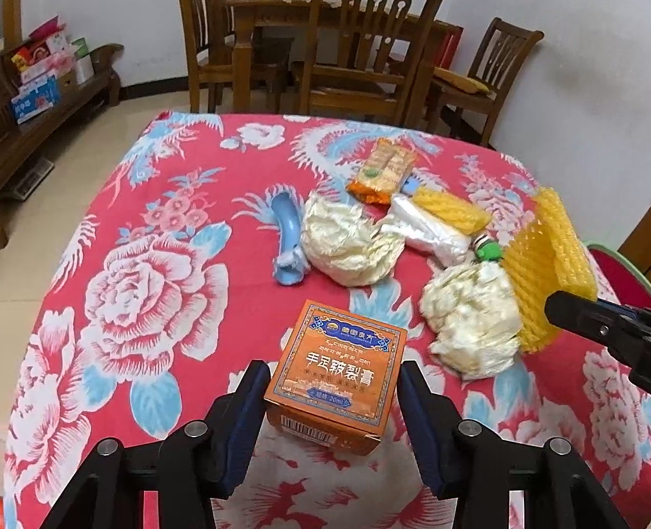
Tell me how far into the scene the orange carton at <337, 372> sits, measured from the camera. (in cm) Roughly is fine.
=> 11 cm.
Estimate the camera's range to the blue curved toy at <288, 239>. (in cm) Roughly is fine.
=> 23 cm.
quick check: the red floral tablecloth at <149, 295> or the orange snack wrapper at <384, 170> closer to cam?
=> The red floral tablecloth.
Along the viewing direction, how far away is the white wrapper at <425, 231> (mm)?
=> 229 mm.
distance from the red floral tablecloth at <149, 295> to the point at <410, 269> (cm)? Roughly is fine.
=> 19 cm.
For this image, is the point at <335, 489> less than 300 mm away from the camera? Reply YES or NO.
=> YES.
